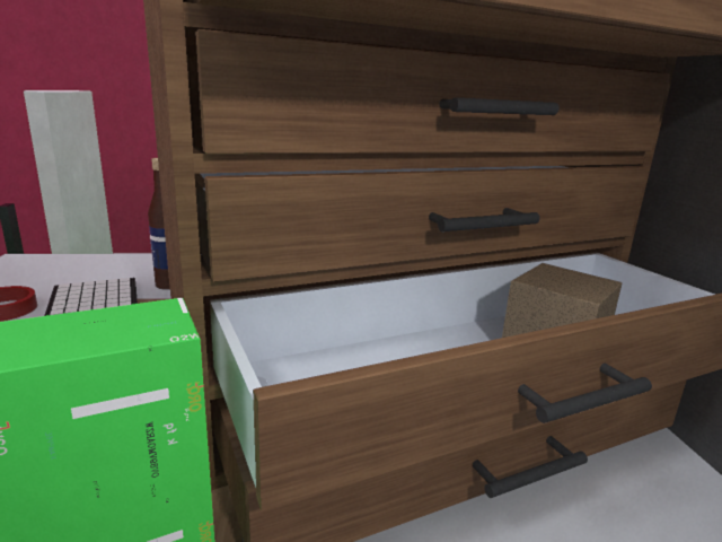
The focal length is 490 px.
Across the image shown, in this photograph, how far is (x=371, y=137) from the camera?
0.397 m

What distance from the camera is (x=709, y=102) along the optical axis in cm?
51.8

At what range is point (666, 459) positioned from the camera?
52.7 cm

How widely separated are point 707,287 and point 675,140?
0.172 meters

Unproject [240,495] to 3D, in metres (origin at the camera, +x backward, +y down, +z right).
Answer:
(-0.379, 0.173, -0.093)

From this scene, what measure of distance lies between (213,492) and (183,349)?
0.774 feet

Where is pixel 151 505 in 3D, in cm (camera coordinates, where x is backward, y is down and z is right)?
(-30.6, 14.6, -13.0)

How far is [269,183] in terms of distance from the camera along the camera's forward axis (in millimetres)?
373

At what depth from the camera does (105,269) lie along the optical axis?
98.2 cm

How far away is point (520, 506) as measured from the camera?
456 millimetres

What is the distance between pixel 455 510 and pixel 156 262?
67.2 cm

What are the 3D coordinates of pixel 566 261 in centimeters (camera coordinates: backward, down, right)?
(-59.3, -1.2, 24.8)

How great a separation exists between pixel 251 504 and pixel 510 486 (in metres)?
0.207

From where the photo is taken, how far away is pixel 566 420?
463mm

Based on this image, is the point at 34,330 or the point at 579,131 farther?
the point at 579,131

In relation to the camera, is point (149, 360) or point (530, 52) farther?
point (530, 52)

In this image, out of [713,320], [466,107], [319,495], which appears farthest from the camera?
[713,320]

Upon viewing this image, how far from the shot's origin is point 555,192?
1.648 feet

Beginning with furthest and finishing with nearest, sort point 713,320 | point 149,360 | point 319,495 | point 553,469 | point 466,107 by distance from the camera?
point 713,320
point 553,469
point 466,107
point 319,495
point 149,360

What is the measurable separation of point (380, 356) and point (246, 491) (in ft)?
0.597

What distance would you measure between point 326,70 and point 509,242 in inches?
9.88

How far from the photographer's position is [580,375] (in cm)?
38.9

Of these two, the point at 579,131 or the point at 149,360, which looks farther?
the point at 579,131
